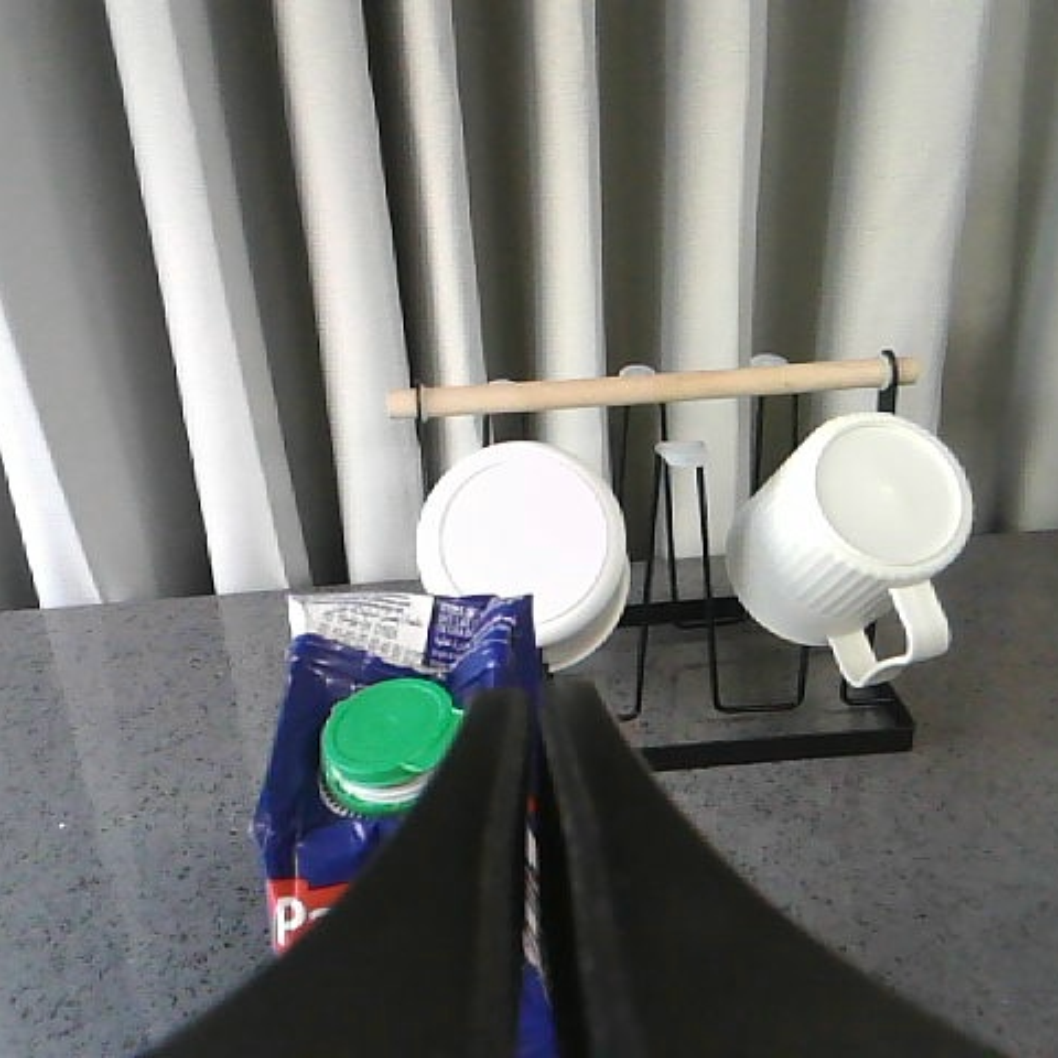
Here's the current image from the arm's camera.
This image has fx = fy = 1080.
- the cup at pixel [840, 541] measured width (mm): 114
- camera depth of the cup at pixel [840, 541] (mm): 431
